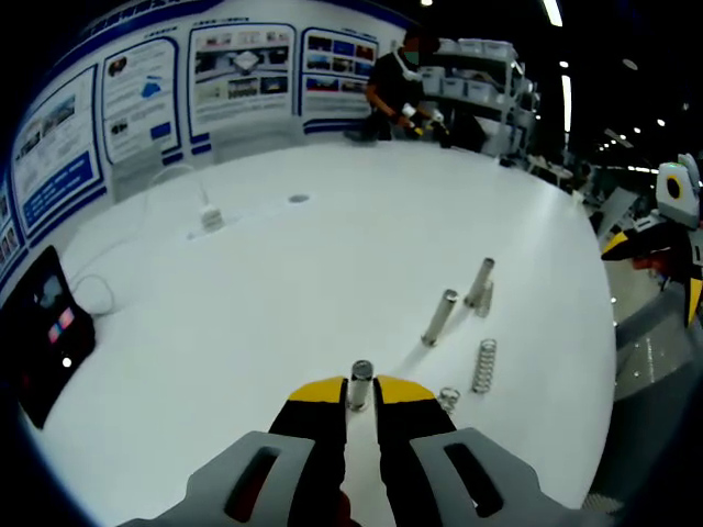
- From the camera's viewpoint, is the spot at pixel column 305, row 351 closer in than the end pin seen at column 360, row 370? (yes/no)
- No.
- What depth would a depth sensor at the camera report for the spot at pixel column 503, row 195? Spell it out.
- Five hundred eighty millimetres.
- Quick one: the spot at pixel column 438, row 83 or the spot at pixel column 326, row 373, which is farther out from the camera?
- The spot at pixel column 438, row 83.
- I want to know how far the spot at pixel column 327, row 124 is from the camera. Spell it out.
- Two thousand forty-three millimetres.
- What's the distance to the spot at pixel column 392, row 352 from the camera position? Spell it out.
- One hundred eighty-five millimetres.
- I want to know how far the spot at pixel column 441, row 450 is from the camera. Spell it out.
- Forty-eight millimetres.
